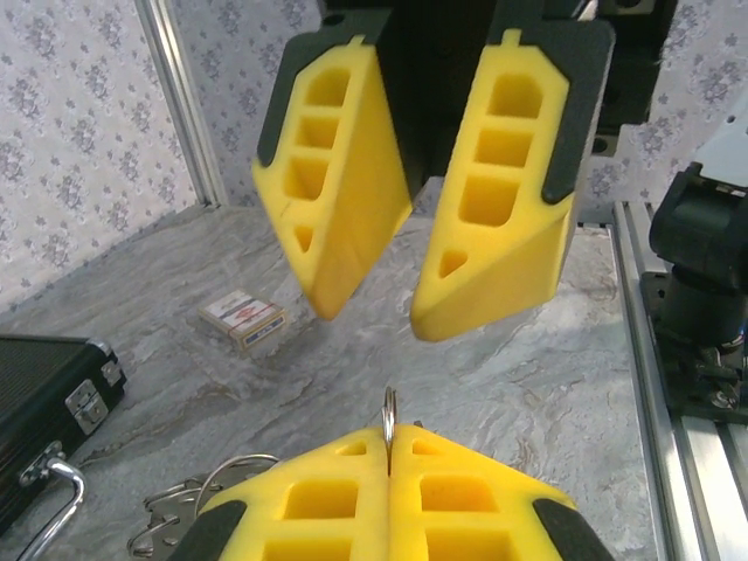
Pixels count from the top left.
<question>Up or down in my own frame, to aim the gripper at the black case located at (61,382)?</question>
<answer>down</answer>
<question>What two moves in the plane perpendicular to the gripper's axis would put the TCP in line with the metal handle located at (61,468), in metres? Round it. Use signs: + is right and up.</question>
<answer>(-0.24, -0.19)</answer>
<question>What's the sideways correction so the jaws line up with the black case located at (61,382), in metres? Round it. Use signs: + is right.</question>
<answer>-0.25</answer>
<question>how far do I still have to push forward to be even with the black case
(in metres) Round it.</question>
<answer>0.21</answer>
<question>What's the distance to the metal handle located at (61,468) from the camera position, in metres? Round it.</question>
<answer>0.33</answer>
